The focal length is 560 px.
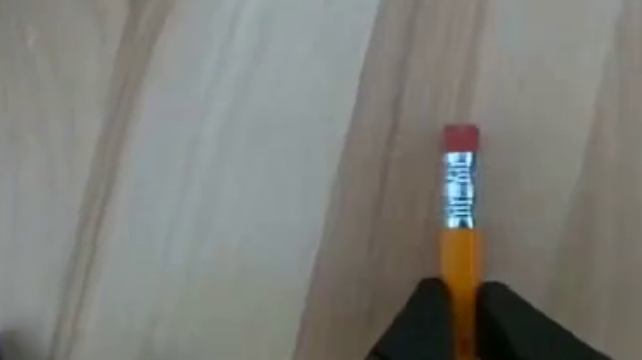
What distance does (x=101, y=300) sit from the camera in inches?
4.09

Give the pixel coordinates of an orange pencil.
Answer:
[457,215]

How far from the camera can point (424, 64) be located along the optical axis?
3.79 inches

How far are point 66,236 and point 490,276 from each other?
74 mm

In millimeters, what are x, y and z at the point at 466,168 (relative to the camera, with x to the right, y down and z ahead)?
(25, -2, 95)

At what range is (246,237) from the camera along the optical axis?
0.100m

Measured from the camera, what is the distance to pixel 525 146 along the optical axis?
94 millimetres

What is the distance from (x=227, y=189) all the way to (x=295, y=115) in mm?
17

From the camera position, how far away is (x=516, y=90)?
0.308ft

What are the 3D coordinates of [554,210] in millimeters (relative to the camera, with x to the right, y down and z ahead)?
(41, 5, 93)

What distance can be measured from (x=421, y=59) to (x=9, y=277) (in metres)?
0.081

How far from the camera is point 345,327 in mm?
98

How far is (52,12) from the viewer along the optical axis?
0.105 meters

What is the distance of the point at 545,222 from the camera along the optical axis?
93 mm

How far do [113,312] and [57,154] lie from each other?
1.14 inches
